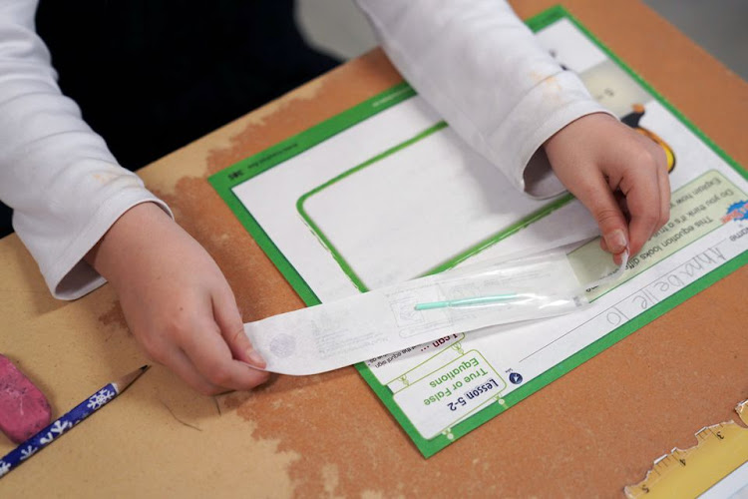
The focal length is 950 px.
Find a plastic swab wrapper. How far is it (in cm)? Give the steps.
Position in the image: (421, 311)
Edge pixels: (256, 347), (624, 266)
Size in the image = √((624 - 256)² + (347 - 266)²) = 377 px
Physical size ≈ 18.5 cm
Distance from the camera = focal length × physical size / size in the image = 950 × 18.5 / 377 = 46.6 cm
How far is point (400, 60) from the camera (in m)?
0.55
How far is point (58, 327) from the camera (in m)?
0.47
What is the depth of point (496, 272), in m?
0.48
